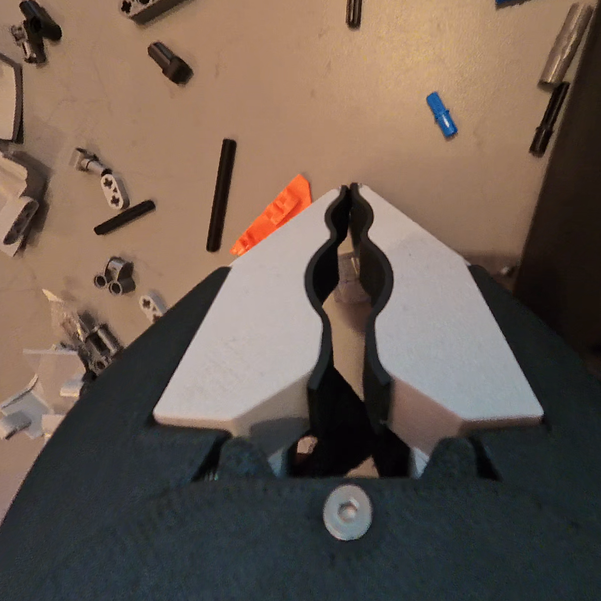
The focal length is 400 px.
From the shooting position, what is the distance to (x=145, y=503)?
2.30 inches

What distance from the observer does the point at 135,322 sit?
0.202 meters

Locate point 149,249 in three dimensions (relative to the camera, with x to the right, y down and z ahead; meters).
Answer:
(-0.065, -0.026, 0.187)

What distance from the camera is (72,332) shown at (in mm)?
206

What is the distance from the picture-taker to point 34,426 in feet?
0.731

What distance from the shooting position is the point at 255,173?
0.160m

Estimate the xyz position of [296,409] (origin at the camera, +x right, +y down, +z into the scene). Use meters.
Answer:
(0.000, 0.017, 0.075)

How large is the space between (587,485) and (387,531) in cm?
2.9

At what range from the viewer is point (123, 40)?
0.525 feet

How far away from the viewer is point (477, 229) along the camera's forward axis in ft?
0.452

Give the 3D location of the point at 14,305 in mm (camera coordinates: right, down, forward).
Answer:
(-138, -2, 223)

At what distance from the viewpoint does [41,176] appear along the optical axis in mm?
192

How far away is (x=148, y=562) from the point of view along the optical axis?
0.053 metres
